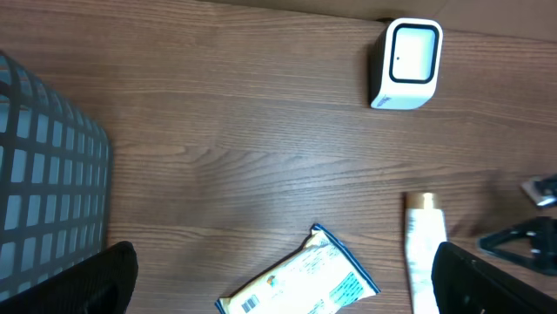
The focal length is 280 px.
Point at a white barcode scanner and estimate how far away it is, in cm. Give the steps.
Position in the image: (405, 53)
Edges: (400, 109), (408, 18)
Size in pixels = sqrt((408 - 400)^2 + (109 - 18)^2) = 91 px
Actual size ≈ 13.7 cm
Depth = focal length * actual size / size in pixels = 280 * 13.7 / 91 = 42.2 cm
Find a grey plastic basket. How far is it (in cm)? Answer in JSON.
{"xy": [55, 143], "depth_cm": 26.8}
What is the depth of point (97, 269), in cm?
7.1
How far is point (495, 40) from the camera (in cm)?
52.7
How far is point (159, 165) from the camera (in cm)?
43.9
